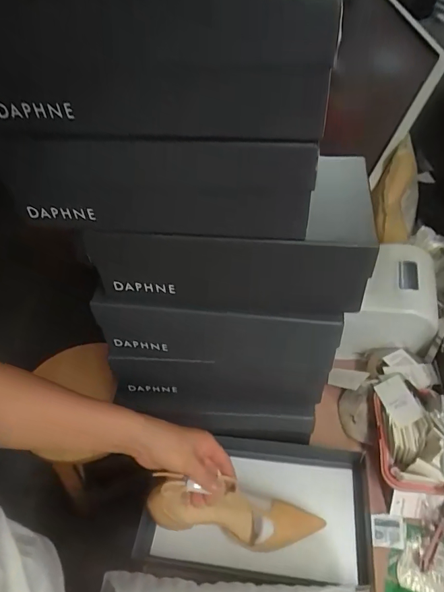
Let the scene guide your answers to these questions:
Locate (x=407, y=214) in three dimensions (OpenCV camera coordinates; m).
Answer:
(0.362, -0.158, 0.845)

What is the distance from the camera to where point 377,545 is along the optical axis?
0.543 metres

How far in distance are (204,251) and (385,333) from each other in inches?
16.54

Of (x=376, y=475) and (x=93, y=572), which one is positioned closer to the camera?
(x=376, y=475)

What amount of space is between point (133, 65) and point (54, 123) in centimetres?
8.7

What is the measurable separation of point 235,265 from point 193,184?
3.83 inches

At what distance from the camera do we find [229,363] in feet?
1.821

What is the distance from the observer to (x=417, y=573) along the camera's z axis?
51.5 cm

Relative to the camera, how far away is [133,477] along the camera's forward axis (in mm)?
951

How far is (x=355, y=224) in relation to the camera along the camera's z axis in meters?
0.425

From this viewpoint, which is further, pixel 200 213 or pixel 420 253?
pixel 420 253

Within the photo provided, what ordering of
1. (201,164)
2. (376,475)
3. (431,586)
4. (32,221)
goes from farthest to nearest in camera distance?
1. (376,475)
2. (431,586)
3. (32,221)
4. (201,164)

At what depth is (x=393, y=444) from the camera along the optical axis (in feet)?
1.962

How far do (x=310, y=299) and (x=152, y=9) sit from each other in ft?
0.960

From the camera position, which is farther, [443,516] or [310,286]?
[443,516]

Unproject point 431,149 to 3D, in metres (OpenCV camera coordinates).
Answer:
(0.450, -0.312, 0.938)

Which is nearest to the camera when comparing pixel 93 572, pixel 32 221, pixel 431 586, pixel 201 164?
pixel 201 164

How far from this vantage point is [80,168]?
1.324 feet

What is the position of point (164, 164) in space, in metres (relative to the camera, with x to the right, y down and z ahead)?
(-0.050, -0.114, 0.384)

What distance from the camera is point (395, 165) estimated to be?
29.69 inches

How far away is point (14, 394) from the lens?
42.4cm

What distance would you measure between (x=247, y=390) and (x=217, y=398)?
46mm

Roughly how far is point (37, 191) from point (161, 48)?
18.3 cm
